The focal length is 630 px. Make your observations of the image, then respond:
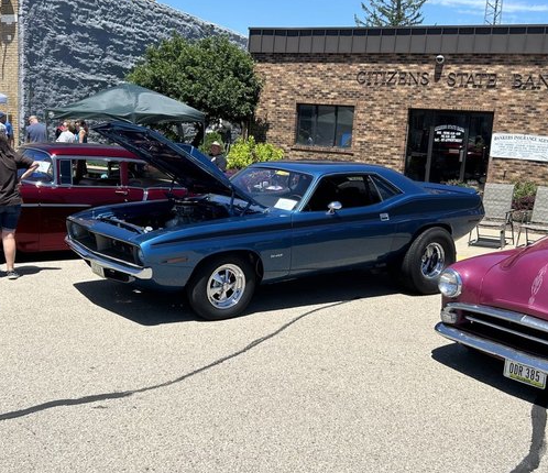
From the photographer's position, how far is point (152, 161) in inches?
273

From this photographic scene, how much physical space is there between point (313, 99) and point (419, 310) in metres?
12.5

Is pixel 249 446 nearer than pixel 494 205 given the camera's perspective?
Yes

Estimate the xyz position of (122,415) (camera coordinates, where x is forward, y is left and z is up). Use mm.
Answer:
(3958, 947, -1120)

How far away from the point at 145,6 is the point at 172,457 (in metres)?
20.0

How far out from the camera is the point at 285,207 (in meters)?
6.44

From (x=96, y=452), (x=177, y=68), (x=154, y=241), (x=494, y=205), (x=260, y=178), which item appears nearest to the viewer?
(x=96, y=452)

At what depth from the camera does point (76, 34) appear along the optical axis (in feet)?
61.8

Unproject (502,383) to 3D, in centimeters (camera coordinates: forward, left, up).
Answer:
(474, -175, -112)

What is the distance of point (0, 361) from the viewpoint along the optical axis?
4784 millimetres

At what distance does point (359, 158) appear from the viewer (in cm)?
1777

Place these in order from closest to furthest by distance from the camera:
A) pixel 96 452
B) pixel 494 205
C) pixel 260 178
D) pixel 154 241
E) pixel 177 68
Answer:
1. pixel 96 452
2. pixel 154 241
3. pixel 260 178
4. pixel 494 205
5. pixel 177 68

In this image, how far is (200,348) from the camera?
5201 mm

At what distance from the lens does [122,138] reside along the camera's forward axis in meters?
6.57

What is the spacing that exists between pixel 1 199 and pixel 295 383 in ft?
13.9

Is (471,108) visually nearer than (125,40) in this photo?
Yes

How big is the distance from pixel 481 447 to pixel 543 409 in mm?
846

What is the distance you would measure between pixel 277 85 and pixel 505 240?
31.0 ft

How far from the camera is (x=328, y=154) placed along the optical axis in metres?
18.1

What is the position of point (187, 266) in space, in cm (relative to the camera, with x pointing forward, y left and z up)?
(560, 77, -27)

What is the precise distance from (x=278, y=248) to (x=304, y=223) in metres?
0.40

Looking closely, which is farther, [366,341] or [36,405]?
[366,341]

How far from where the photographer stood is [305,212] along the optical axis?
6.36 meters
